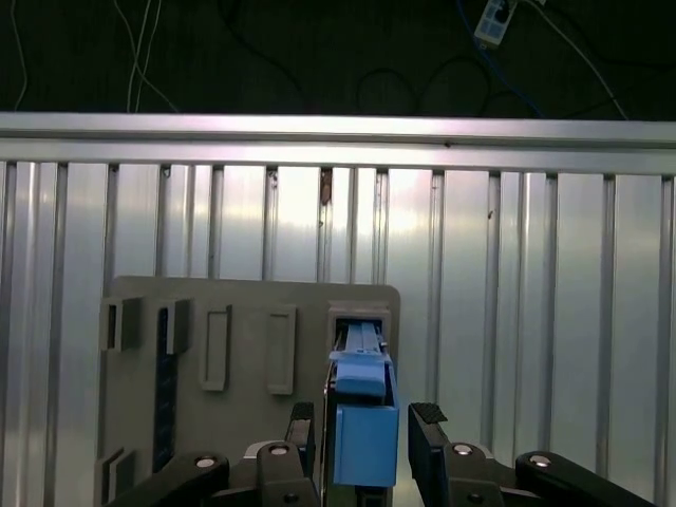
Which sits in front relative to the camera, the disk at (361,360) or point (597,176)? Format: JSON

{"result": "disk at (361,360)"}

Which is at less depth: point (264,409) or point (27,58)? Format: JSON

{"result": "point (264,409)"}

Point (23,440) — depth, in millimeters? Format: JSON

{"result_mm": 312}

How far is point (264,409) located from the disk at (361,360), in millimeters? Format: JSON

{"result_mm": 174}

